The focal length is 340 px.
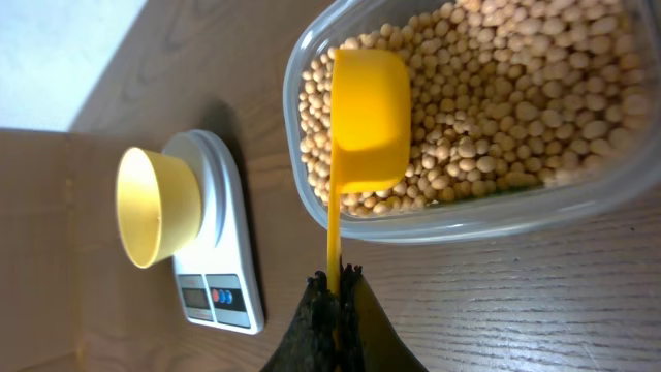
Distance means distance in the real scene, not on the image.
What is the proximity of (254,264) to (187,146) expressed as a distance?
0.140 m

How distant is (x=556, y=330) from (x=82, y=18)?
0.706 meters

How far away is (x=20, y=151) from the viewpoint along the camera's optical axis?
34.47 inches

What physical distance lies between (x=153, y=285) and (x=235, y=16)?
421mm

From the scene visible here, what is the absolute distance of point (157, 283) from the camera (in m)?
0.517

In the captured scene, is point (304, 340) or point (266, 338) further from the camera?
point (266, 338)

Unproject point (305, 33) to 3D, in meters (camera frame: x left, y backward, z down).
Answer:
(0.012, -0.175, -0.079)

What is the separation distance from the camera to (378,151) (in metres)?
0.127

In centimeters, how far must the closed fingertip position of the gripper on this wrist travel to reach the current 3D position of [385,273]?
14.9

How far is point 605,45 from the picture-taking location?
119mm

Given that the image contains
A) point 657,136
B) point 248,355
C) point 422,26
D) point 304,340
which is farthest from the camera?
point 248,355

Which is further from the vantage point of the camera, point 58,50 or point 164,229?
point 58,50

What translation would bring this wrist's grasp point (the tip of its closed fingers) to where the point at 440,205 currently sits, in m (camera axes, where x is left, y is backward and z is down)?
(-0.049, -0.051, -0.026)

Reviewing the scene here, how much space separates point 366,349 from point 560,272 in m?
0.153

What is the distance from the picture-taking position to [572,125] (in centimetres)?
13.0

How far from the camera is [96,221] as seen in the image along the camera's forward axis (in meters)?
0.748

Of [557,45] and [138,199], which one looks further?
[138,199]

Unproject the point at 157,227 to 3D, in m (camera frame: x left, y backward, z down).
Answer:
(0.191, -0.375, 0.049)

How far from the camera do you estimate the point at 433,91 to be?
6.15 inches

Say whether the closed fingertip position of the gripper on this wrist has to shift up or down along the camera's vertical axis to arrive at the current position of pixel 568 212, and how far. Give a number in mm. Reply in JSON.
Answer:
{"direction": "up", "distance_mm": 26}

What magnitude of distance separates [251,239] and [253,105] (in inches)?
5.30

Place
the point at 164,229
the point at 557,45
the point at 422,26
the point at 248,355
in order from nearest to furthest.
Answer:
1. the point at 557,45
2. the point at 422,26
3. the point at 164,229
4. the point at 248,355

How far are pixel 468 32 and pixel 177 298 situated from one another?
479 millimetres

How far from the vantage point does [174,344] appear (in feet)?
1.581

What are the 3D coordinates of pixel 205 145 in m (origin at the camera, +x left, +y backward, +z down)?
(0.125, -0.343, -0.040)

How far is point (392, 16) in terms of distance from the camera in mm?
160

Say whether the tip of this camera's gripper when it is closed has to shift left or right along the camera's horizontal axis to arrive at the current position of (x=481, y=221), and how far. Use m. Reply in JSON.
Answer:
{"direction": "right", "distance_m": 0.058}
